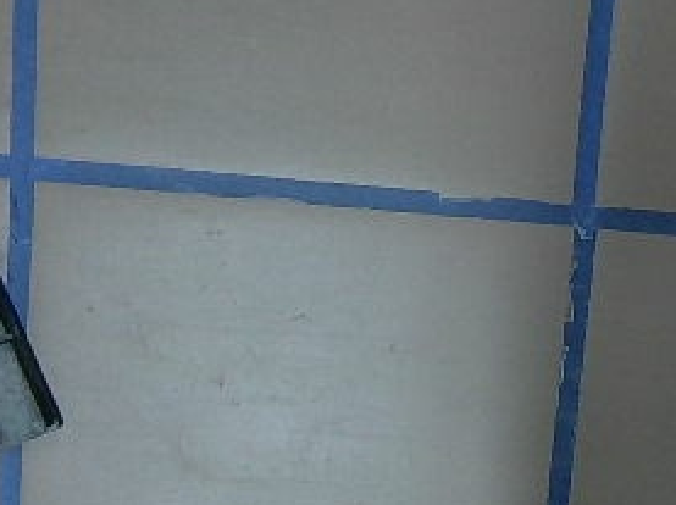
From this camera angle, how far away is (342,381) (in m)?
0.496

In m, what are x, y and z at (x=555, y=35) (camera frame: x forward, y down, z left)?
(0.469, -0.091, -0.091)

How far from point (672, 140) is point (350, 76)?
0.457 ft

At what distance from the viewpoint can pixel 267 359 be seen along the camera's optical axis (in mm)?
499

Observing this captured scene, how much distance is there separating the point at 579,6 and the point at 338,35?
10.2 centimetres

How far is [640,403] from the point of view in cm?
48.3

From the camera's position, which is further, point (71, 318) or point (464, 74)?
point (71, 318)

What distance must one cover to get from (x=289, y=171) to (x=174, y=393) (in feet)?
0.358

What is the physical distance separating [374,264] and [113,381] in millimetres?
124

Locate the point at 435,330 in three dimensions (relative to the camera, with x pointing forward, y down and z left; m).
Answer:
(0.489, 0.034, -0.042)

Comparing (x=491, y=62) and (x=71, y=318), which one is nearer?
(x=491, y=62)

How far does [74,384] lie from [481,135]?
0.206 meters

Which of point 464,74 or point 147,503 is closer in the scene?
point 464,74

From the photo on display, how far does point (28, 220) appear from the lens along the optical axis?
504 millimetres

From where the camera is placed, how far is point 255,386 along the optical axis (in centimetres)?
50.1

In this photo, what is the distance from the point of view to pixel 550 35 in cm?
47.0

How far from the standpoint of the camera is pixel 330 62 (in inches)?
18.96

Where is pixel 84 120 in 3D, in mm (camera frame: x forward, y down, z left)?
(496, -55, 105)

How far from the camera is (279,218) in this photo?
0.491m

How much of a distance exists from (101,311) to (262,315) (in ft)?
0.226

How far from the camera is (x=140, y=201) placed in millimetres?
497
